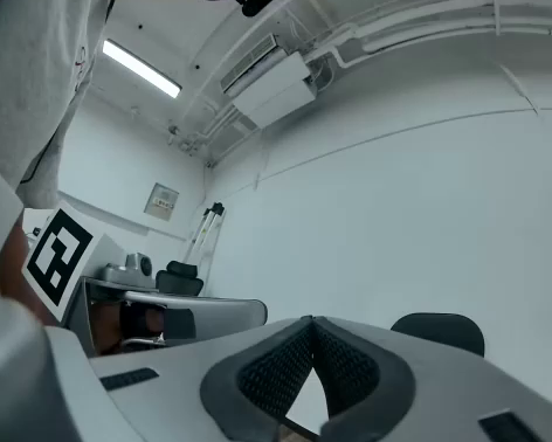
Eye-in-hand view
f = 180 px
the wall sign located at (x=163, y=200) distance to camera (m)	2.7
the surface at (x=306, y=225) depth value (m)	1.2
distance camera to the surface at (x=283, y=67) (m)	1.3
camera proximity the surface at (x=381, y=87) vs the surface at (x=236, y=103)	surface at (x=381, y=87)
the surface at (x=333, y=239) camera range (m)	1.0
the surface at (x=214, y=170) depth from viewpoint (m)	3.1
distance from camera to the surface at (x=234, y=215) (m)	2.0
